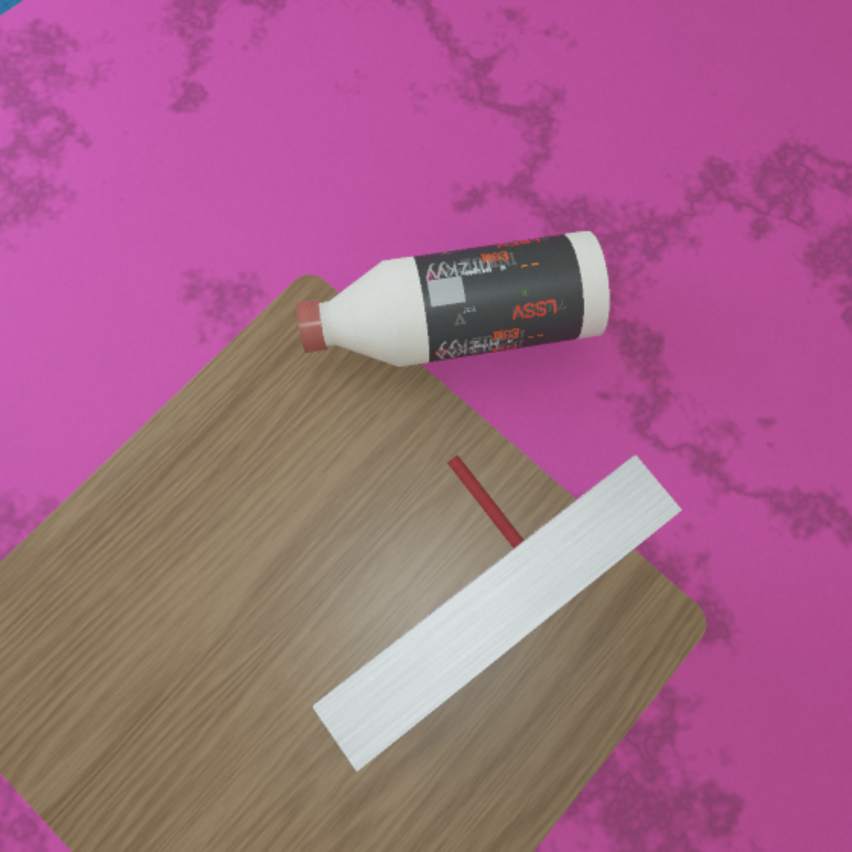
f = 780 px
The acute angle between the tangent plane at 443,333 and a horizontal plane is 52°.
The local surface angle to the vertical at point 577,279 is 75°.
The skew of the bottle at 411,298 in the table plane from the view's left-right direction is 10°.
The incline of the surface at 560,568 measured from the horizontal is 0°.
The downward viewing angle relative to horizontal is 75°.
